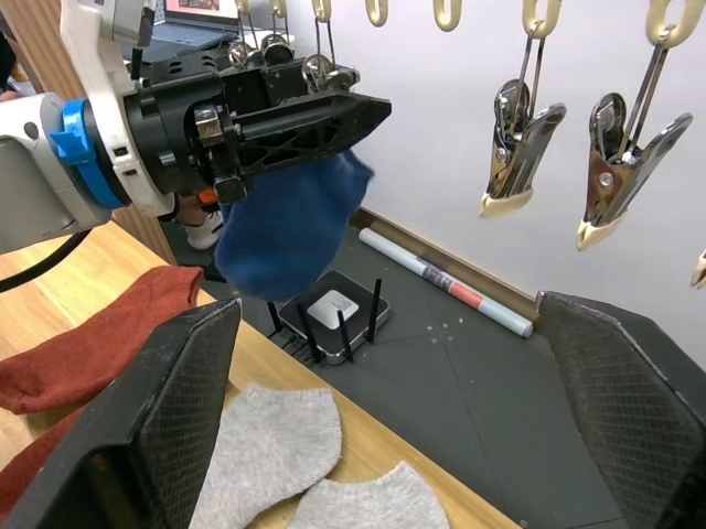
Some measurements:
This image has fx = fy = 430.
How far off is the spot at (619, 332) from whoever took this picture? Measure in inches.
about 2.9 in
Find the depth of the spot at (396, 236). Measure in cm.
about 135.8 cm
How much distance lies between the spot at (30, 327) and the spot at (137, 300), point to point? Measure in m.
about 0.098 m
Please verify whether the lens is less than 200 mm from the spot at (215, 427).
yep
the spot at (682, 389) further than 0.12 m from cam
nope
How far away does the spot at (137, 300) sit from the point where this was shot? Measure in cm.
about 41.0 cm
